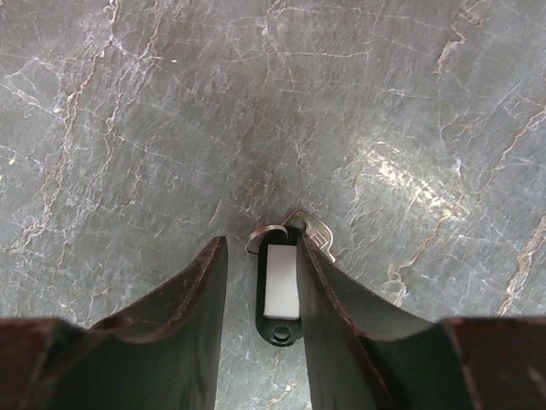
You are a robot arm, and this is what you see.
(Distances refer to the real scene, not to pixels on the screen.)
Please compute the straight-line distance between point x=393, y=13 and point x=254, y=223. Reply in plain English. Going straight from point x=393, y=13 to point x=254, y=223 covers 3.8 inches.
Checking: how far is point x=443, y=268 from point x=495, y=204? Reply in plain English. The Euclidean distance from point x=443, y=268 to point x=495, y=204 measures 1.2 inches.
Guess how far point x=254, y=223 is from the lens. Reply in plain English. The distance between the lens and point x=254, y=223 is 6.3 inches.
